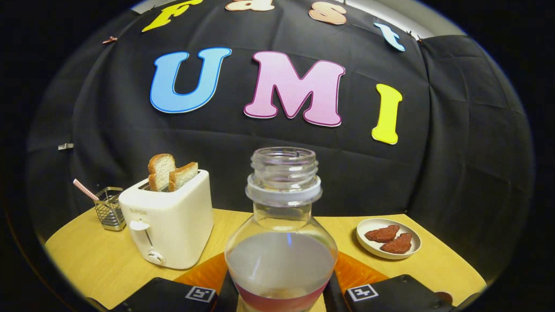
How far does the bottle seen at [281, 243] lie from the point of view of this shot? A rough figure will do. Reply in plain English.
Looks like 7 cm.
How far does the white toaster seen at [171, 224] lie from the point of view of this shot? A rough figure will do. Reply in plain English.
Looks like 20 cm.
How far does the orange coaster seen at [359, 273] lie from the point of view of this shot? A rough figure will do. Reply in plain English.
Looks like 8 cm.
